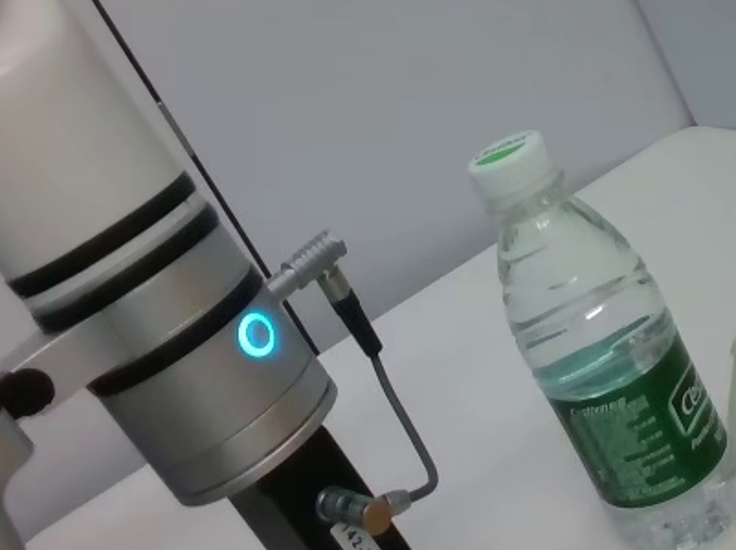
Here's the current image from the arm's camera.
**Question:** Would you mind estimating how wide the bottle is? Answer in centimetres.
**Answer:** 5.8 cm.

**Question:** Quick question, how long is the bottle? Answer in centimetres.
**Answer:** 18.1 cm.

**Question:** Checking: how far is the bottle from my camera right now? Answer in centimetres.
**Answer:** 41.9 cm.

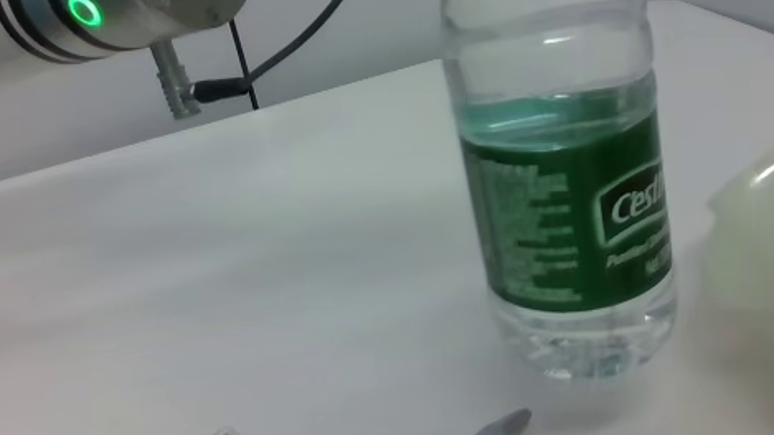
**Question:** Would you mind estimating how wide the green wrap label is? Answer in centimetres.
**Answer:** 5.7 cm.

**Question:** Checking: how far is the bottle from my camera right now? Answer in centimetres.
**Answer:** 27.4 cm.

